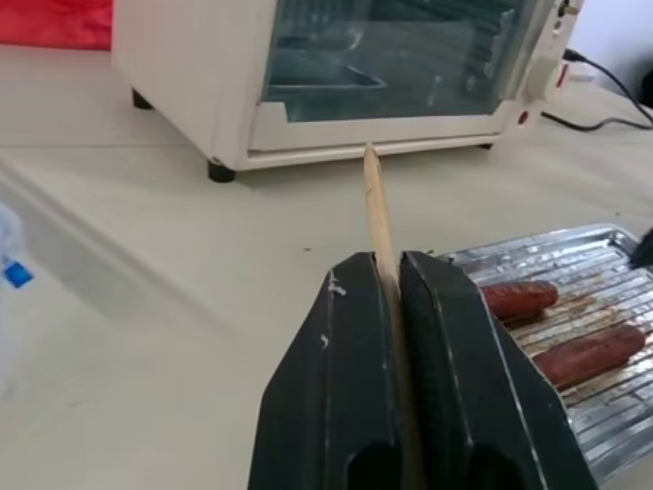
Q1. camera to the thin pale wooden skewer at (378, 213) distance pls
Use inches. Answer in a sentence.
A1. Seen from the camera, the thin pale wooden skewer at (378, 213) lies at a depth of 4.7 inches.

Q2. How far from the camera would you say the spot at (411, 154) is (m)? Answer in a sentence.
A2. The spot at (411, 154) has a depth from the camera of 0.465 meters.

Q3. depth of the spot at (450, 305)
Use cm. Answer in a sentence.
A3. The estimated depth of the spot at (450, 305) from the camera is 7.4 centimeters.

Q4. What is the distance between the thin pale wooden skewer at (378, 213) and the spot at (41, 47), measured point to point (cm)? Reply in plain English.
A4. Straight-line distance, the thin pale wooden skewer at (378, 213) to the spot at (41, 47): 50.5 centimeters.

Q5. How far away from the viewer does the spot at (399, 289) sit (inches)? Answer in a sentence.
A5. The z-distance from the camera to the spot at (399, 289) is 3.6 inches.

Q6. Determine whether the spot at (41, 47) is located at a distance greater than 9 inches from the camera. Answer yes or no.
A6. Yes.

